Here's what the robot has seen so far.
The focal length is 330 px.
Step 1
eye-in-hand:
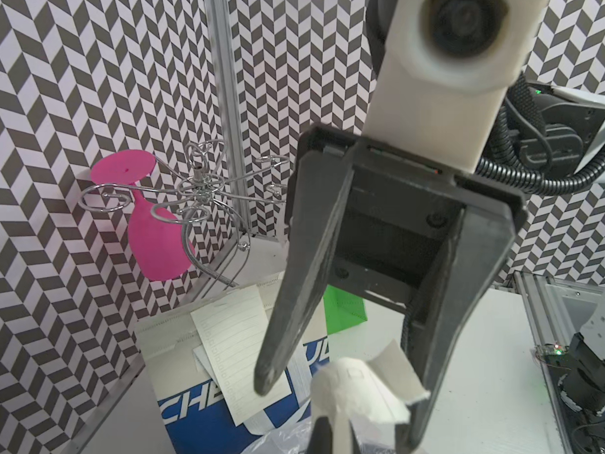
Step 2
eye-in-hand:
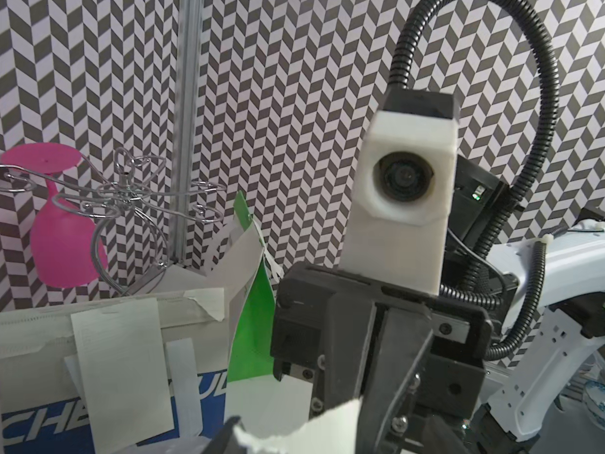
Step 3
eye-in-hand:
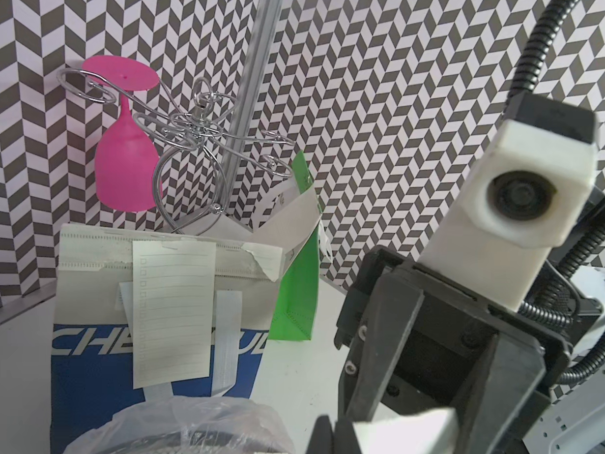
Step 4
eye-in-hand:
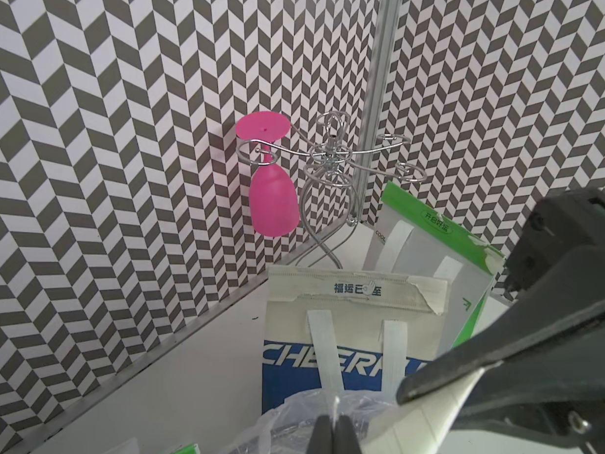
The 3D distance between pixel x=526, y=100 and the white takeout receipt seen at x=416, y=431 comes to 68.0cm.
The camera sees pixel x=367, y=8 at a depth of 63.1cm.
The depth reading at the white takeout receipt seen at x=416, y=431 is 8.8cm.
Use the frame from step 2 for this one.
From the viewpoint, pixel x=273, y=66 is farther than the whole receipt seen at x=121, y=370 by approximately 36.4cm.
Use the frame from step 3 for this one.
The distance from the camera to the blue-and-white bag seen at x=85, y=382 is 30.9cm.
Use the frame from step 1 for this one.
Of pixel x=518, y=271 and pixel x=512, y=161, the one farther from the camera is pixel x=518, y=271.
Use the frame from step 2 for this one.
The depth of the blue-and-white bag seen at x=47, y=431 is 30.5cm.
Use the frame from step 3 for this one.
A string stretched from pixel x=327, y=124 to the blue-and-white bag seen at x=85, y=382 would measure 59.3cm.
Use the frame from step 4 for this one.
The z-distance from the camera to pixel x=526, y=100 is 58.6cm.
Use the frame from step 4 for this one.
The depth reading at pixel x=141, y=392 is 50.9cm.
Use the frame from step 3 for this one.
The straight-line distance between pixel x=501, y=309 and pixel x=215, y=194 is 79.0cm.
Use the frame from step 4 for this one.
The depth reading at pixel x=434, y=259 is 46.4cm.
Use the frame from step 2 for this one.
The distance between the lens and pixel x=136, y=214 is 71.9cm.
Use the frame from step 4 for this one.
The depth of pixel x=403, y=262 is 50.4cm.
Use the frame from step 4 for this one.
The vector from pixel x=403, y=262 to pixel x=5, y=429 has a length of 58.2cm.
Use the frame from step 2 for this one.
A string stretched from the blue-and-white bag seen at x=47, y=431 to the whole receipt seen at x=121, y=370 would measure 7.4cm.
